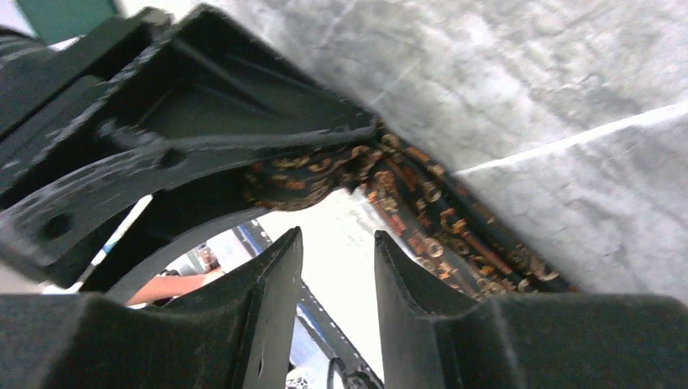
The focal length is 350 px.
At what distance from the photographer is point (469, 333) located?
0.131 ft

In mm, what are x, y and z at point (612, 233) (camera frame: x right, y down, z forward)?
(75, 12, 100)

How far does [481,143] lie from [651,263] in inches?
2.27

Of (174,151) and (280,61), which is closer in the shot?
(174,151)

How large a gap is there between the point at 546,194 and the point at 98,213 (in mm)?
134

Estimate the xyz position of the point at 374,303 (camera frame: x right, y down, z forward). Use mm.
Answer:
(18, 82, 260)

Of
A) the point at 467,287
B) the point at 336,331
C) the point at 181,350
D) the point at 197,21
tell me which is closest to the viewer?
the point at 181,350

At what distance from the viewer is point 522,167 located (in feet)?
0.364

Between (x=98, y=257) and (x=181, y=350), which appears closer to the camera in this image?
(x=181, y=350)

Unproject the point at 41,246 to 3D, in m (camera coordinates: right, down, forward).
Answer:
(-0.078, 0.014, 0.088)

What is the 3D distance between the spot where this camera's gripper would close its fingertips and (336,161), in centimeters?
3.2

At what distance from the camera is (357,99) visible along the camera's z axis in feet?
0.511

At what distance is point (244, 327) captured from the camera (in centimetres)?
7.1

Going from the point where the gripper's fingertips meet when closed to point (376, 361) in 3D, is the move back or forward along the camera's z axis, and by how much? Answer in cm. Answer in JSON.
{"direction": "forward", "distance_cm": 17.8}

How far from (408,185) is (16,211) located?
0.123m

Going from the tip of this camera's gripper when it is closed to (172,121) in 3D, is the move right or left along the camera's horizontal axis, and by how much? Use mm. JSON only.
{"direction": "left", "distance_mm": 56}

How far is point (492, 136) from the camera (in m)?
0.114

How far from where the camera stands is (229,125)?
126 millimetres

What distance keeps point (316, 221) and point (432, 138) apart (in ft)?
0.490

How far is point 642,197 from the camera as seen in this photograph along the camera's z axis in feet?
0.293

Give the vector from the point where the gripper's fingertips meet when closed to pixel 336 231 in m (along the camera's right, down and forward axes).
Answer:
(-0.004, 0.008, 0.097)

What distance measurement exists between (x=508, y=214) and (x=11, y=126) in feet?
0.501

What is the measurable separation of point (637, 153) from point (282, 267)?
9.9 cm

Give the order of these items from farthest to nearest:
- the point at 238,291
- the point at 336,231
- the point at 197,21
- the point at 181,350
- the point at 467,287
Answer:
the point at 336,231 > the point at 467,287 > the point at 197,21 > the point at 238,291 > the point at 181,350

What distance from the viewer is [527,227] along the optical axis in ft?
0.397

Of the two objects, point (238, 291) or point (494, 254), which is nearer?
point (238, 291)

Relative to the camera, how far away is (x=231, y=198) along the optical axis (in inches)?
6.21
